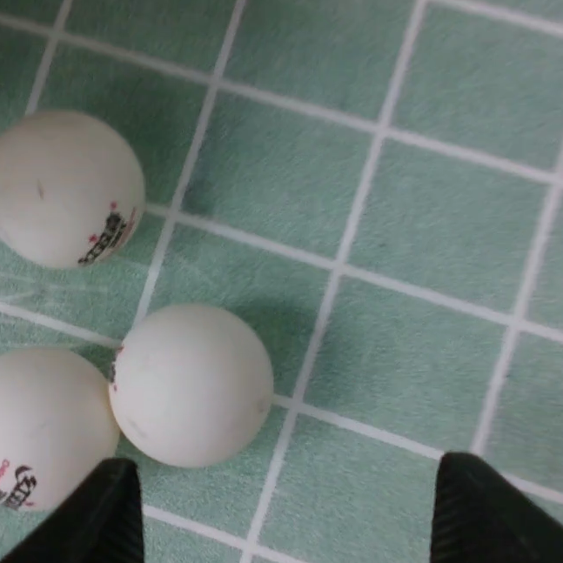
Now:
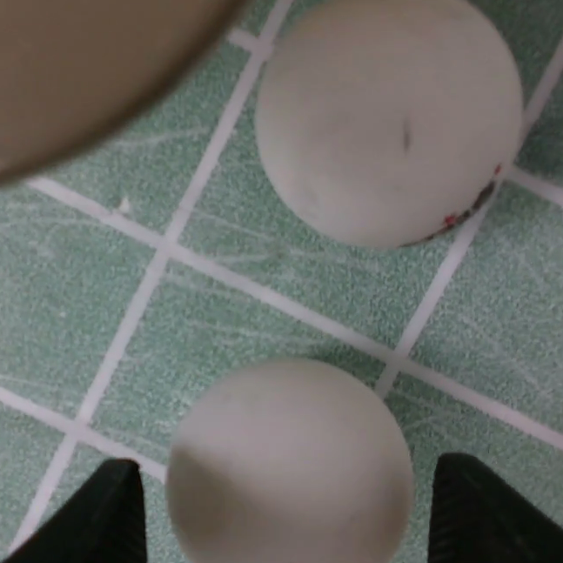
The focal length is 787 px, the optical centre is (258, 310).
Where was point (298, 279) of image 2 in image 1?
[56, 305]
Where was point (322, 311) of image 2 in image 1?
[73, 324]
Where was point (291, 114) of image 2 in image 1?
out of view
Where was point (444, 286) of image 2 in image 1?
[149, 295]
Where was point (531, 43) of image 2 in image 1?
[177, 137]
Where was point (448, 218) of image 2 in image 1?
[92, 238]
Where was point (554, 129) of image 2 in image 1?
[201, 184]
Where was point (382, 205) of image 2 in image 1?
[40, 234]
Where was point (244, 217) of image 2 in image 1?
[15, 270]
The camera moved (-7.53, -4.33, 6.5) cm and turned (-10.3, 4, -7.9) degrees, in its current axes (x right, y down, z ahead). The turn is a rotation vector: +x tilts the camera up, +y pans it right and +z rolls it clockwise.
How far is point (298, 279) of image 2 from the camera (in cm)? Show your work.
Same point in image 1: (56, 305)
Lens distortion: small
With the camera's turn undone = (56, 305) rotated by (10.3, -4, 7.9) degrees = (4, 127)
Disparity in x = 4 - 298 = -294 px
Pixels from centre = 4 - 258 = -254 px
Depth = (focal length × move right - pixels from centre × move ahead) / disparity = (787 × (-7.53) - (-254) × 6.5) / (-294) = (-5926.11 - (-1651)) / (-294) = -4275.11 / (-294) = 14.5 cm
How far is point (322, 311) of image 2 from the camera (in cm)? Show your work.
Same point in image 1: (73, 324)
Lens distortion: small
With the camera's turn undone = (73, 324) rotated by (10.3, -4, 7.9) degrees = (20, 150)
Disparity in x = 20 - 322 = -302 px
Pixels from centre = 20 - 258 = -238 px
Depth = (focal length × move right - pixels from centre × move ahead) / disparity = (787 × (-7.53) - (-238) × 6.5) / (-302) = (-5926.11 - (-1547)) / (-302) = -4379.11 / (-302) = 14.5 cm
